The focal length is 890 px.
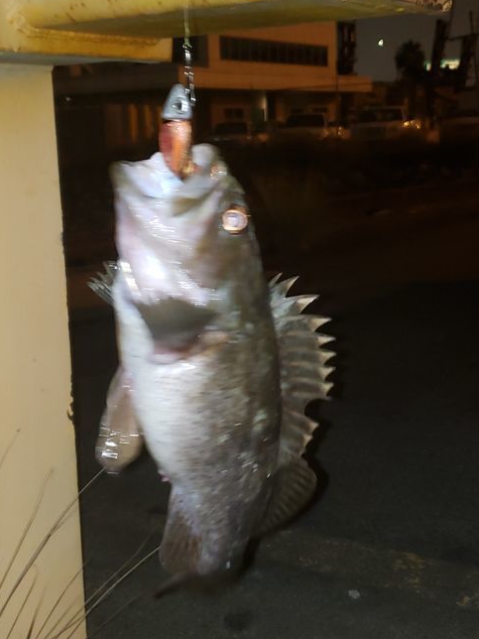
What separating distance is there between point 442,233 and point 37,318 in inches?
518

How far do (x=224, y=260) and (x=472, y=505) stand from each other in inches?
150

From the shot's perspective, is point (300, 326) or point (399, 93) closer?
point (300, 326)

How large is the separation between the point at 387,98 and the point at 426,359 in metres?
41.1

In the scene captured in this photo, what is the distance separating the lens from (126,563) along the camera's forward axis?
423 cm

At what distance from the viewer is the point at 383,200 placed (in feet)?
64.8

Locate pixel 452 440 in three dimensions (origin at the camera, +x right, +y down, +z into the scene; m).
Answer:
(1.38, 0.78, 5.75)

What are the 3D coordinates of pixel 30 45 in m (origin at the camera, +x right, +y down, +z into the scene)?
(-0.52, -0.68, 2.20)

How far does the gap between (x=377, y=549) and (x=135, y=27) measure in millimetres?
3001

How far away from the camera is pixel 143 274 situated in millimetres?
1348

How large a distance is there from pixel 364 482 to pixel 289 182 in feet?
34.5

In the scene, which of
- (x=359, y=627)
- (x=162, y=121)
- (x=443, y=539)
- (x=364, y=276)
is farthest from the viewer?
(x=364, y=276)

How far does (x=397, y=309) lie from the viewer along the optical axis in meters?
9.15

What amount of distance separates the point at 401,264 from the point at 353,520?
24.8 ft

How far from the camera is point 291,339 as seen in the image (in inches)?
65.6

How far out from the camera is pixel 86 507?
4.86 metres

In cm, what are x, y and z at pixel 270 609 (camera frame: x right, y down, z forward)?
(13, 124, 381)

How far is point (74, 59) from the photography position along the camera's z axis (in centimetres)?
236

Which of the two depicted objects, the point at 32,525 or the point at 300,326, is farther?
the point at 32,525

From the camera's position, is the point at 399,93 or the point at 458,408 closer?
the point at 458,408

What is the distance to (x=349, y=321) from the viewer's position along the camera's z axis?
28.3 feet

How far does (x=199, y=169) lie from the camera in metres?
1.37

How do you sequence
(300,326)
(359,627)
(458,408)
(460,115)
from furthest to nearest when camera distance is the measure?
(460,115)
(458,408)
(359,627)
(300,326)
